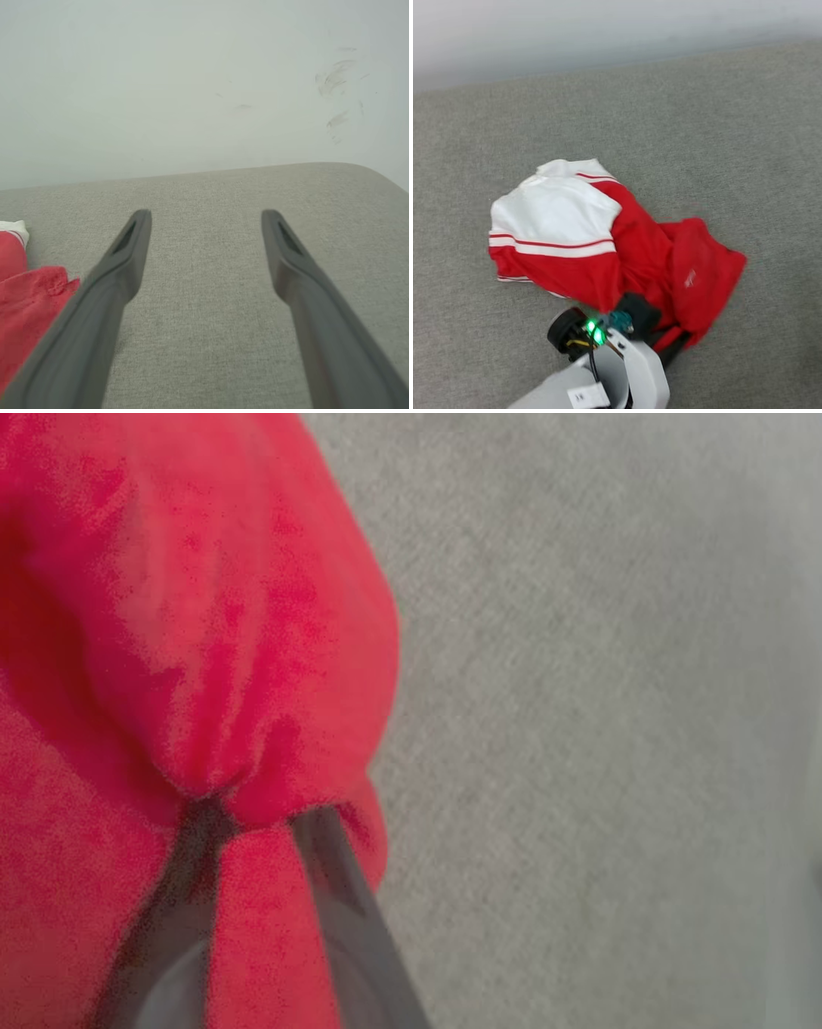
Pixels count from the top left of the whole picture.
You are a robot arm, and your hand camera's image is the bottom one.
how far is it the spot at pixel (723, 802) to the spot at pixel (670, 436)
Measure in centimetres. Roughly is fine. Straight line: 14 cm.
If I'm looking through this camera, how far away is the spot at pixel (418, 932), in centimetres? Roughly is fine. Roughly 13 cm.
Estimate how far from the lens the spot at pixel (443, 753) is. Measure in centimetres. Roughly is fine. Looks like 16 cm.
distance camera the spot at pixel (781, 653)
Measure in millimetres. About 239 mm from the camera.
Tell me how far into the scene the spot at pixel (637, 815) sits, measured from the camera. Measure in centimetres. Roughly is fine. Its depth is about 18 cm.
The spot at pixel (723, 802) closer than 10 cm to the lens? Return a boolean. false
